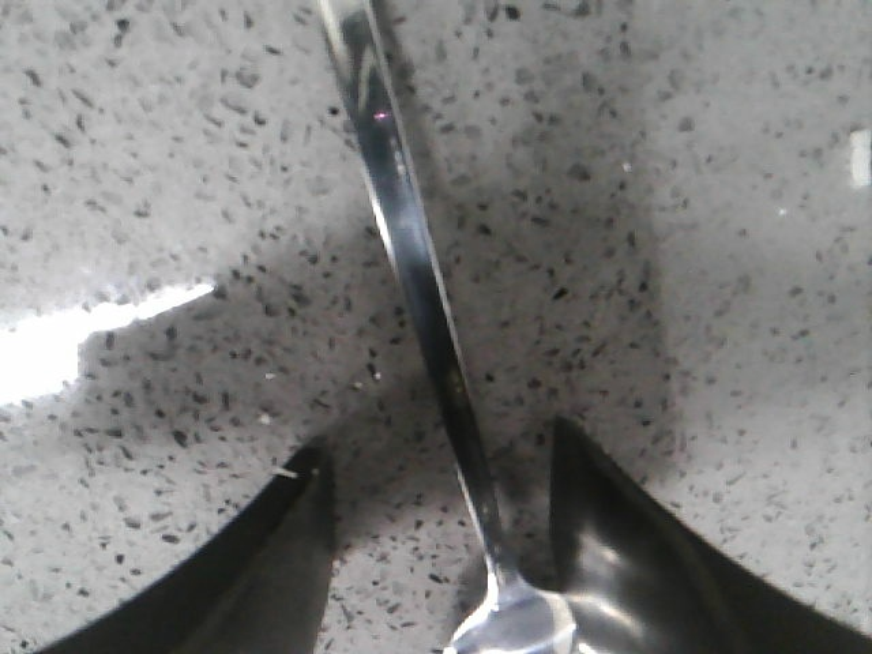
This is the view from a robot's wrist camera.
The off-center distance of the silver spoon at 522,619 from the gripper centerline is 0.016 meters right.
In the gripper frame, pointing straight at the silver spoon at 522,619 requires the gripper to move down.
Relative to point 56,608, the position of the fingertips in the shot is higher.
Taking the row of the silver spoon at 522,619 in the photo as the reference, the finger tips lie above it.
